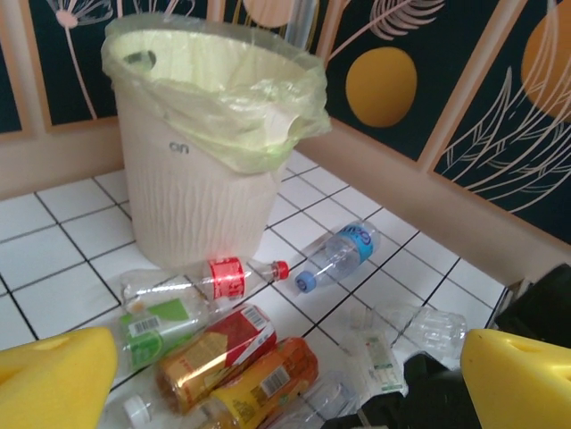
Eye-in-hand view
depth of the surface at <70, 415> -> 7.7 cm or so.
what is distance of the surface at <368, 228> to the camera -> The surface at <368, 228> sits about 63.3 cm away.
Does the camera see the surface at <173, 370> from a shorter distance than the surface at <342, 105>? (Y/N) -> Y
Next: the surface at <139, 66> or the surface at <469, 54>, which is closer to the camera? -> It looks like the surface at <139, 66> is nearer.
